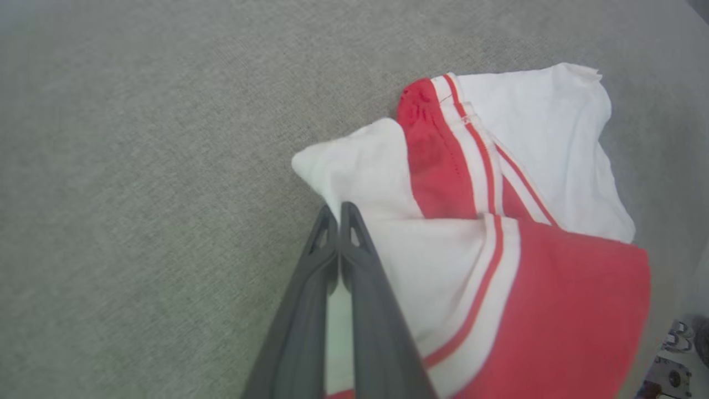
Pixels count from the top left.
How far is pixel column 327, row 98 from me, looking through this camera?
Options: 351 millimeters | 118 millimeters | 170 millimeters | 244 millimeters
170 millimeters
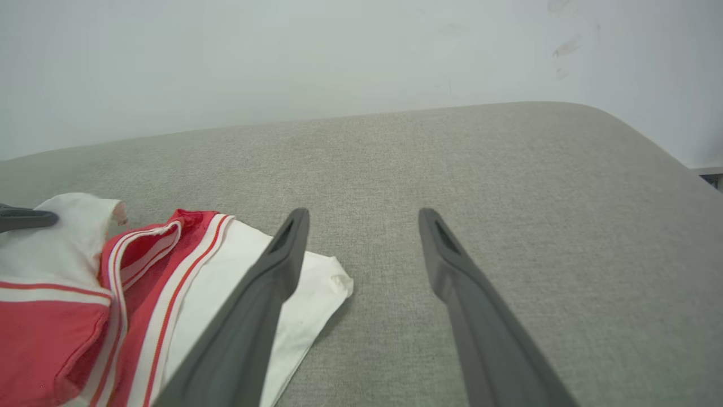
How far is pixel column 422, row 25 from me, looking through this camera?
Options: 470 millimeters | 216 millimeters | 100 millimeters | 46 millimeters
470 millimeters
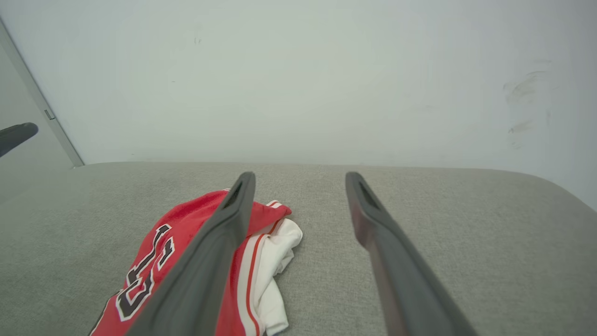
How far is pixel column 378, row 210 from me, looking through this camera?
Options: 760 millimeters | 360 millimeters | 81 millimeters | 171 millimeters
81 millimeters
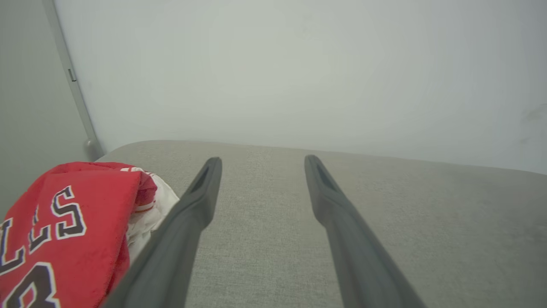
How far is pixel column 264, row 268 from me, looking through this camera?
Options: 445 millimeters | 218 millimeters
218 millimeters
